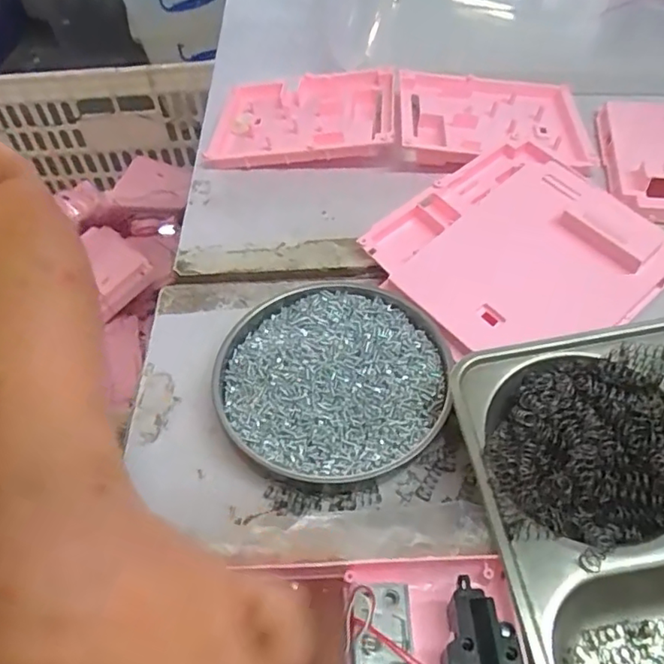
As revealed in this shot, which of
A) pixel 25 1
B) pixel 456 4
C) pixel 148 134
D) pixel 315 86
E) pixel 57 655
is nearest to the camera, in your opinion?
pixel 57 655

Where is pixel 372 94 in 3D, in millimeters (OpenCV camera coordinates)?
(38, -220, 538)

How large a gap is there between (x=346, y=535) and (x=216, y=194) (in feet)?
1.000

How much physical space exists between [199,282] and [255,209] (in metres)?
0.085

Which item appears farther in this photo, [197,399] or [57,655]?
[197,399]

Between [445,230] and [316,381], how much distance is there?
13.8 cm

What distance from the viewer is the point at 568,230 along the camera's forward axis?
14.86 inches

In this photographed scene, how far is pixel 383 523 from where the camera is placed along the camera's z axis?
0.910 ft

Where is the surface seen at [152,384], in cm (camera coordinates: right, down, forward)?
(-11.2, 3.3, 36.7)

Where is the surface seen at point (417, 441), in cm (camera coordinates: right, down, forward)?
(4.6, 5.9, 31.6)

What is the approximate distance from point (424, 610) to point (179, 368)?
20.6 cm

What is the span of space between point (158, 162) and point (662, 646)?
1.257 m

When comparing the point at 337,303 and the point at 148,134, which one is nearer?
the point at 337,303

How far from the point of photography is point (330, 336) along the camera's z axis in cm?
36.1

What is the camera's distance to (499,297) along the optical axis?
1.284ft

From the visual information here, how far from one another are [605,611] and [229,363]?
0.231 meters

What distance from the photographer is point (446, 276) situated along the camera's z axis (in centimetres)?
40.2

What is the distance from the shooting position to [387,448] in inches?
12.52

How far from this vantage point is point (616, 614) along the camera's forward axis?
10.10 inches

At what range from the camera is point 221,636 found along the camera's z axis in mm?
181

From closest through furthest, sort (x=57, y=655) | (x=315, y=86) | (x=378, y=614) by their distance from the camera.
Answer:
1. (x=57, y=655)
2. (x=378, y=614)
3. (x=315, y=86)

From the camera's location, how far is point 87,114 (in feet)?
4.021

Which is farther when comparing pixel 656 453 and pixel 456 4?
pixel 456 4
